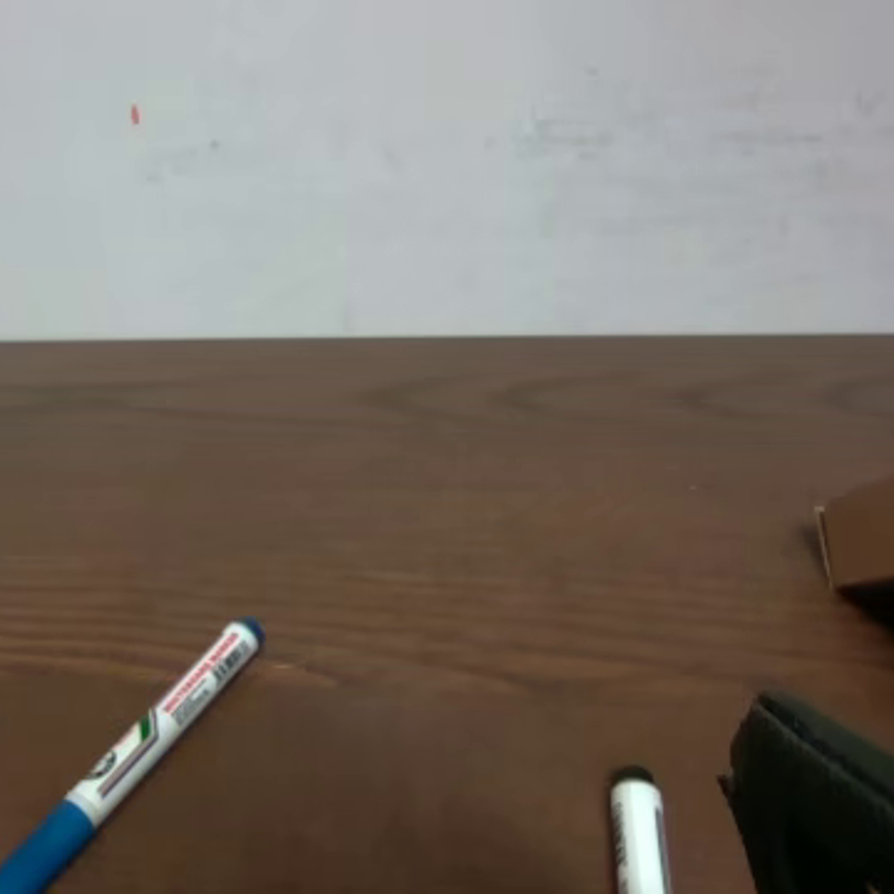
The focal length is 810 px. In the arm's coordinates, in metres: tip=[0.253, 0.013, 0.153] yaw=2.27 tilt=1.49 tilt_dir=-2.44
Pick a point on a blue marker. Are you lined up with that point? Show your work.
Blue marker: at (65, 830)
Going straight down, the gripper lands: below the image
Error right in the image: about -0.098 m
Error up in the image: about 0.097 m
Image right, in the arm's axes = (cos(yaw), sin(yaw)) = (cos(2.27), sin(2.27)) = (-0.644, 0.765)
Image up, in the arm's axes = (-sin(yaw), cos(yaw)) = (-0.765, -0.644)
Move = error right * image right + error up * image up = -0.098 * (-0.644, 0.765) + 0.097 * (-0.765, -0.644) = (-0.011, -0.137) m
Target = tip + move = (0.253, 0.013) + (-0.011, -0.137) = (0.242, -0.124) m
Length of the move = sqrt((-0.011)^2 + (-0.137)^2) = 0.137 m
Lined up (within 0.02 m)? 0.137 >= 0.02, so no
